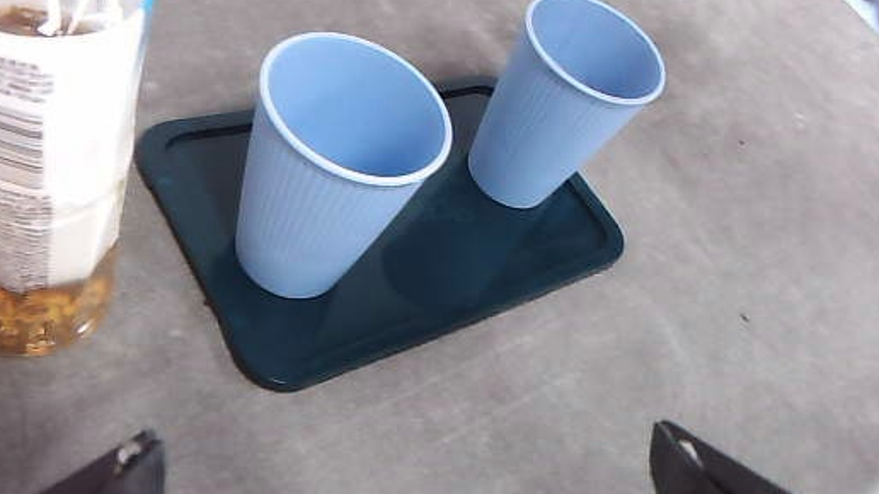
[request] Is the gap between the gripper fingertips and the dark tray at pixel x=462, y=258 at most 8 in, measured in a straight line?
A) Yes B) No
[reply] B
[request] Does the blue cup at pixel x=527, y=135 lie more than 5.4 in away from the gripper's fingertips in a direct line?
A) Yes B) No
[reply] A
